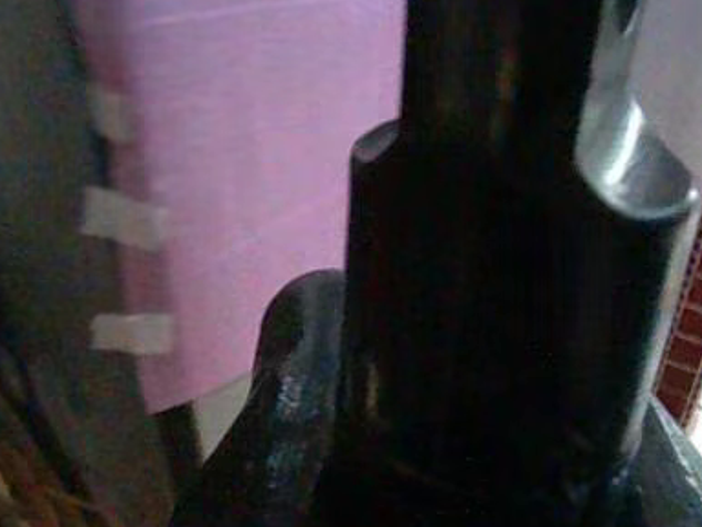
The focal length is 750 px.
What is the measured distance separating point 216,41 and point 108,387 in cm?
28.5

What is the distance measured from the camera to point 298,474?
0.06 meters

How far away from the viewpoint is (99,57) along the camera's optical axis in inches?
17.99

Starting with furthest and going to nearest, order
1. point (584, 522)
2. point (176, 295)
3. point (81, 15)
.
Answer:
point (176, 295) > point (81, 15) > point (584, 522)

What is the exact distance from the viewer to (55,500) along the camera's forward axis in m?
0.78

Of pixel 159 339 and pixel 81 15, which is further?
pixel 159 339

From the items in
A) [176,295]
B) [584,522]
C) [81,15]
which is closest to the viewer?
[584,522]

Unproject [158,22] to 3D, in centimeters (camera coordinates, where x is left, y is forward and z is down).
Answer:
(11.8, 47.0, -14.8)

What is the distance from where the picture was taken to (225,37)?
0.52m

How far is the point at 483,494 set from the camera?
54mm

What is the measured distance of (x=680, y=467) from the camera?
6.0 centimetres

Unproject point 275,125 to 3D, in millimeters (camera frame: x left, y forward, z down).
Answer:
(58, 583, -106)

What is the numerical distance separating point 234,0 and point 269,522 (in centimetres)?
50.5

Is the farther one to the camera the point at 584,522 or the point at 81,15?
the point at 81,15

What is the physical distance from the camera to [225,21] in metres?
0.51

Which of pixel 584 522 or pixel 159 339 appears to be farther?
pixel 159 339

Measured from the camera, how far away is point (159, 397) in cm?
57.3

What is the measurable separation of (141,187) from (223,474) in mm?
460

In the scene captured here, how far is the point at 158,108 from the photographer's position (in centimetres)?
48.7

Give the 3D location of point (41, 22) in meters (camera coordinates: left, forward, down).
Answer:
(0.187, 0.463, -0.145)

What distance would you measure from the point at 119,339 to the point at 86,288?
0.148ft

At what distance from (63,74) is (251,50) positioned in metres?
0.13
